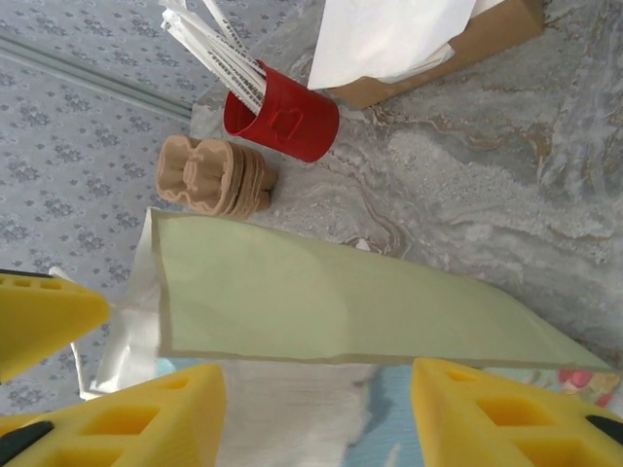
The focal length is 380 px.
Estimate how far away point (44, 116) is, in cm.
75.3
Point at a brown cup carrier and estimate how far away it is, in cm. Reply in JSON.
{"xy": [196, 172], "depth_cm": 55.8}
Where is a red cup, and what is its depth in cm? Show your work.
Position in the image: (297, 121)
Edge pixels: (265, 145), (299, 83)
Apparent size = sqrt((299 - 265)^2 + (145 - 83)^2) = 71 px
Physical size: about 8.3 cm
Depth = focal length * physical size / apparent size = 380 * 8.3 / 71 = 44.4 cm
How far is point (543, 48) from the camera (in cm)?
31.3
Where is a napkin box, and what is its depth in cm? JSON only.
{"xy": [513, 21], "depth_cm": 30.4}
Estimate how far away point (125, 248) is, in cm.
81.7
